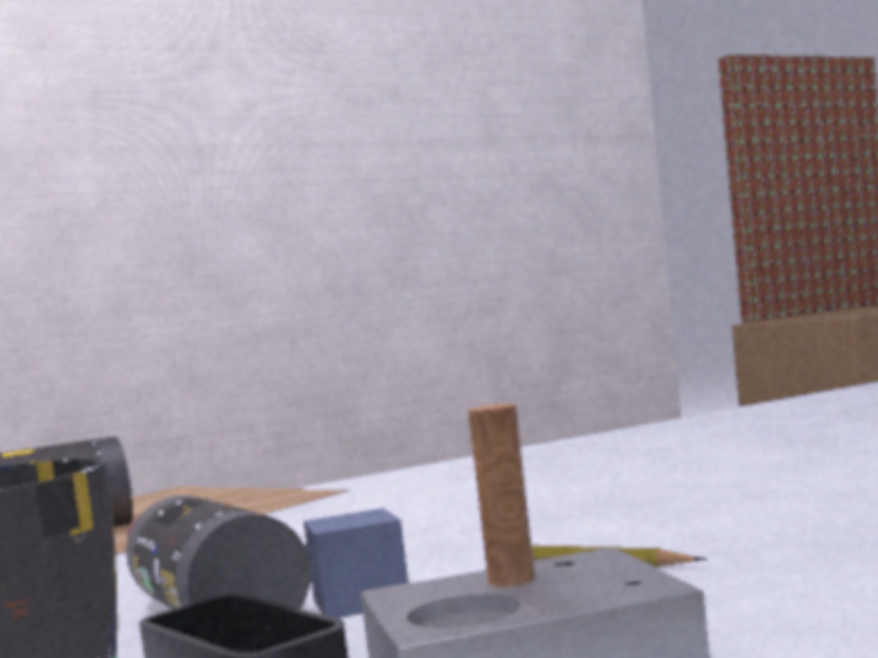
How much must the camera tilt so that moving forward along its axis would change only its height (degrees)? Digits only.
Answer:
90
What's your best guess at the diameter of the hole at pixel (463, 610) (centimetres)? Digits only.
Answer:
4
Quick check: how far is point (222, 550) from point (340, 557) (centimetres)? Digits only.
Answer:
5
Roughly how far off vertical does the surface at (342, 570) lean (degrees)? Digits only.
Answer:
0
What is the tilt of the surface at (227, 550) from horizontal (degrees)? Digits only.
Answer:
90
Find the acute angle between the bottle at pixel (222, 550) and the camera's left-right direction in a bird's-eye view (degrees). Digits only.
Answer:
59
